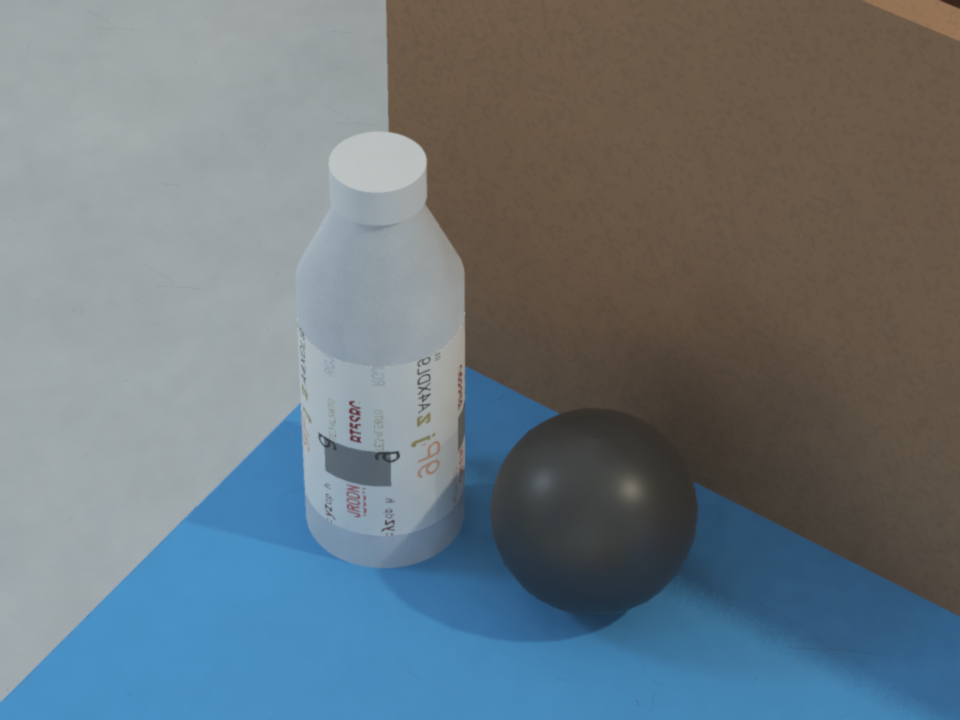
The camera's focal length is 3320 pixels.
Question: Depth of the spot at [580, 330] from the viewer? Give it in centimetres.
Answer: 111.9 centimeters

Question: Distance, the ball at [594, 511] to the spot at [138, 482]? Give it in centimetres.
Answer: 123.9 centimeters

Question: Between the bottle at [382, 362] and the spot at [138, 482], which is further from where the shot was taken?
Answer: the spot at [138, 482]

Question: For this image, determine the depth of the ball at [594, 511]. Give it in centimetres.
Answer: 103.4 centimeters

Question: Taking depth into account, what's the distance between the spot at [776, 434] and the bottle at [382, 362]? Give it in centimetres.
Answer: 14.0 centimeters

